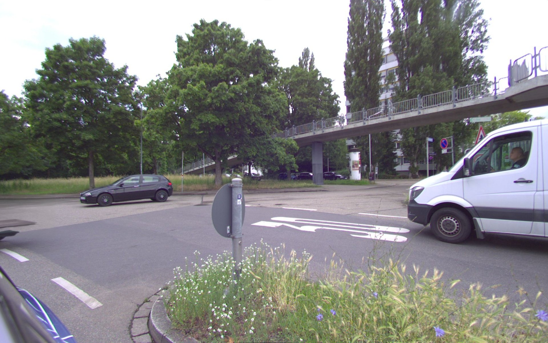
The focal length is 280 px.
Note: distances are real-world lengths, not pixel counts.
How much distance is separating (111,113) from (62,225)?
585 inches

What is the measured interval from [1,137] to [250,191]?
2195cm

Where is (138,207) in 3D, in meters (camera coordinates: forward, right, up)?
(12.71, -5.86, -1.60)

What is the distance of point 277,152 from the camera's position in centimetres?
2460

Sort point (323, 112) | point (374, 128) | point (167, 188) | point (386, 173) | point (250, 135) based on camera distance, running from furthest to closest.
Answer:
1. point (386, 173)
2. point (323, 112)
3. point (250, 135)
4. point (374, 128)
5. point (167, 188)

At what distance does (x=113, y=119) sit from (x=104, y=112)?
4.26 feet

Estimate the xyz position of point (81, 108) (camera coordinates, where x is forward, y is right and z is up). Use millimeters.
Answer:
(20912, -13849, 4447)

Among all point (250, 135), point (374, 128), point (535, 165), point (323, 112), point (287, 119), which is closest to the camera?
point (535, 165)

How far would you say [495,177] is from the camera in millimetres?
5191

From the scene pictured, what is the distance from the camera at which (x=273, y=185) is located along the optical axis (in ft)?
87.1

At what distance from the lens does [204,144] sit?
76.7ft

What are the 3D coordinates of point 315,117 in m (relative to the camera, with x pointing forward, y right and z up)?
(35.08, 5.61, 6.36)

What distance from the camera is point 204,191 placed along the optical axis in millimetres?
24000

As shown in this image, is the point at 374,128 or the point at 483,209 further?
the point at 374,128

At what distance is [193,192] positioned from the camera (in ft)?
78.2

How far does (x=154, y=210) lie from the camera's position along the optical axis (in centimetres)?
1143

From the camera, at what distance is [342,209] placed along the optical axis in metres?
10.8

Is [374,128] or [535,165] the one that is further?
[374,128]

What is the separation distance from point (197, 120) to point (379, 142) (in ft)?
121

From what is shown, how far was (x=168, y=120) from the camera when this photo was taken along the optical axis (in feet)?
74.5

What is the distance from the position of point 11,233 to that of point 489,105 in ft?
77.2

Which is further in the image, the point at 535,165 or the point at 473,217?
the point at 473,217

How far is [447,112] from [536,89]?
10.6m
